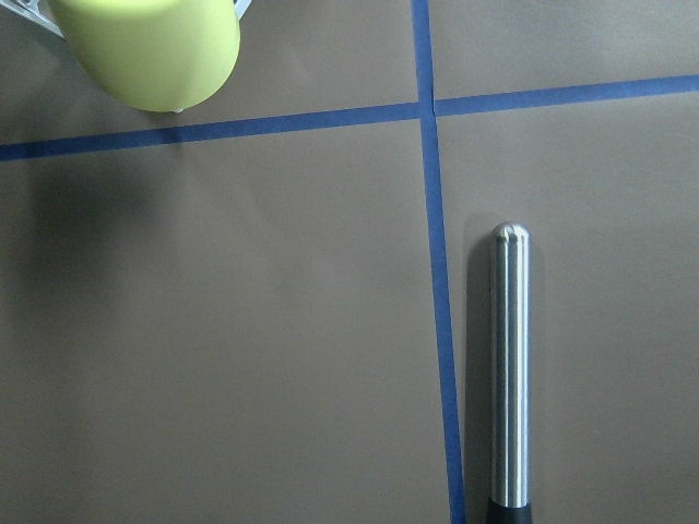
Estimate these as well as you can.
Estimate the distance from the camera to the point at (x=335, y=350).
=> 32.7cm.
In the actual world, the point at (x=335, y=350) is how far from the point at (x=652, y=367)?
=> 20.1cm.
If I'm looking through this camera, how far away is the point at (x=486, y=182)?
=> 31.2cm.
